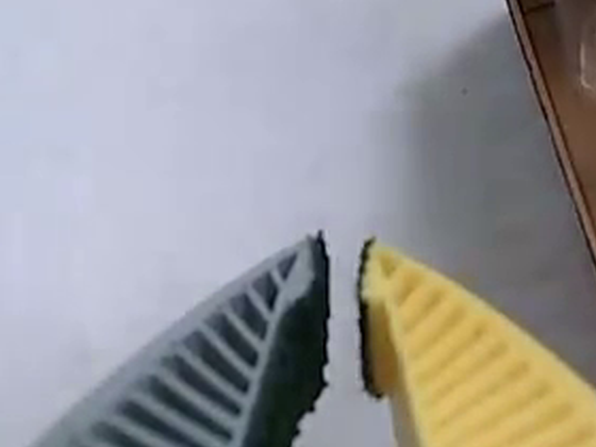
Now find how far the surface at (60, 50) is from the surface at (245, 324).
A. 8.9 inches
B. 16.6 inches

A

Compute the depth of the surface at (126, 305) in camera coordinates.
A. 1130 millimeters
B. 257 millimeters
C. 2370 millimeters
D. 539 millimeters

B

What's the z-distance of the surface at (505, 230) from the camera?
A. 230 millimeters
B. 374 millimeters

A

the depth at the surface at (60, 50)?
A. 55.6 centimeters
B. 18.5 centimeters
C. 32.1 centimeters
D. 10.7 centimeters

C

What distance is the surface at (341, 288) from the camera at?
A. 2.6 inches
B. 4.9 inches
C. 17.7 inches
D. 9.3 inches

D

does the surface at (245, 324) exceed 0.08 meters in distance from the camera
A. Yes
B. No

A

